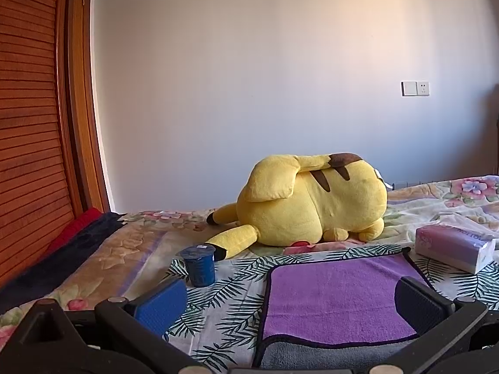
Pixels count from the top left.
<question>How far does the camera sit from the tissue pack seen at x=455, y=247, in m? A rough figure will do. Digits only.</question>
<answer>0.55</answer>
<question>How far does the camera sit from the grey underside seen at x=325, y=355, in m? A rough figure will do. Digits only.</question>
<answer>0.35</answer>
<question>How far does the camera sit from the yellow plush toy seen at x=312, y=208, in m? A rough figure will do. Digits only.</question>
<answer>0.78</answer>
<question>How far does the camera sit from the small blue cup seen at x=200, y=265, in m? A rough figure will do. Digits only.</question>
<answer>0.56</answer>
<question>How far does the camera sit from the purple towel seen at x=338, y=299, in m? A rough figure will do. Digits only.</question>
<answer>0.50</answer>
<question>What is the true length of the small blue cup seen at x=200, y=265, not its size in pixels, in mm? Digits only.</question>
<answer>80</answer>
